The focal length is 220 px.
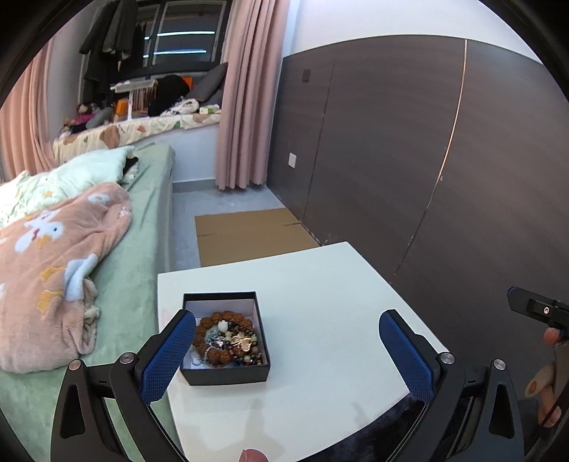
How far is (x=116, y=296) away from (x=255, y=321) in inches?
10.58

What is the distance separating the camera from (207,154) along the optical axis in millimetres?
1586

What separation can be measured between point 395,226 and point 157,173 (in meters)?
1.033

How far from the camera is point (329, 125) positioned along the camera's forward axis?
103.1cm

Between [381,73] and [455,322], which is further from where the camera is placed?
[381,73]

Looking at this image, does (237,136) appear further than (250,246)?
Yes

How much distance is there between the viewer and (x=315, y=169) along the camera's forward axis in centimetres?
121.9

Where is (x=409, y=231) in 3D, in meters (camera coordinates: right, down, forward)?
(0.460, -0.059, 0.723)

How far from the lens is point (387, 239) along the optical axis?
2.715 feet

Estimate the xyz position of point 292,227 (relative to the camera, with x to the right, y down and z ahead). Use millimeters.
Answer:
(43, -123, 1426)

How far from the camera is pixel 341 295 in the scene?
0.400 meters

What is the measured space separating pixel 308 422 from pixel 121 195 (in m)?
0.767

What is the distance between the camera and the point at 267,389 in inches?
9.50

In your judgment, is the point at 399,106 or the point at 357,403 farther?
the point at 399,106

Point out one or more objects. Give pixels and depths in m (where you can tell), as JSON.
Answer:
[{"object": "bed", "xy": [142, 248], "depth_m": 0.432}, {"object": "pink blanket", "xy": [60, 263]}, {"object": "dark brown wall panel", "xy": [391, 160], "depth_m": 0.736}, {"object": "table flat cardboard", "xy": [248, 231], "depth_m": 1.330}, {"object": "pink curtain", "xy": [248, 89], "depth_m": 1.247}, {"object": "white table", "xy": [320, 284], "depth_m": 0.416}]

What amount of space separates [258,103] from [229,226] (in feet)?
3.181

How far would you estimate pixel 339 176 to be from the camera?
1044 millimetres

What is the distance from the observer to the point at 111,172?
0.584 m
